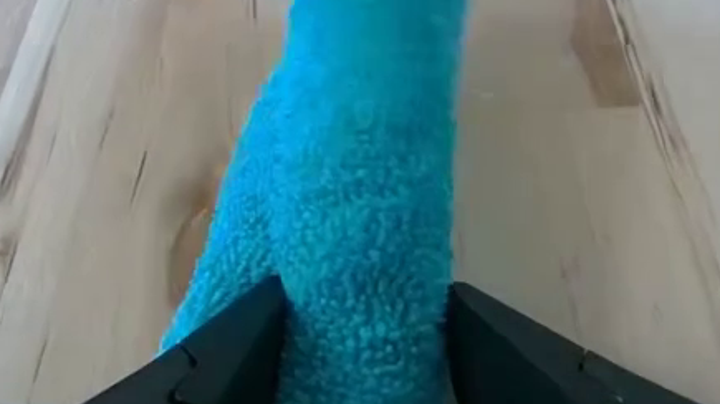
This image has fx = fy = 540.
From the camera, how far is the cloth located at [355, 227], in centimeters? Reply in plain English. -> The camera is separated from the cloth by 10.2 cm.
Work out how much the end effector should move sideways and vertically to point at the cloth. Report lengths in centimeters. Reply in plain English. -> In the wrist camera view, aligning the jaws with the cloth takes a move of 0.5 cm to the left and 1.8 cm up.
